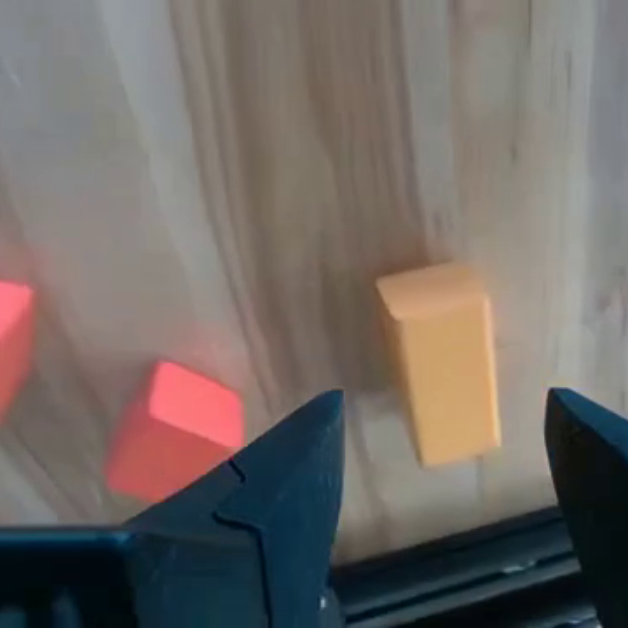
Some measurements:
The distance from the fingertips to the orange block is 6.3 centimeters.
